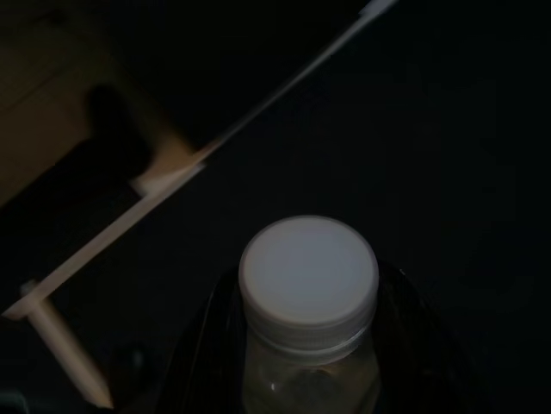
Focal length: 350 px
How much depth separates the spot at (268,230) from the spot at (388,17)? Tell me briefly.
59.6 cm farther.
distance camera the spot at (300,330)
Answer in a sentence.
It's roughly 7.5 cm from the lens.
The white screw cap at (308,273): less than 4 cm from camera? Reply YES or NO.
NO.
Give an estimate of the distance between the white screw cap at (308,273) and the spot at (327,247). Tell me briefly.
Roughly 1.0 cm.
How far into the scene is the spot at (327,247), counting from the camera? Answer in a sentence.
It's 8.8 cm away.
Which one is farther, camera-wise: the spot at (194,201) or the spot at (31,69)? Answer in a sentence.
The spot at (31,69), it's more distant.
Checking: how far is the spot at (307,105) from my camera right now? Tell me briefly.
Around 66.1 cm.
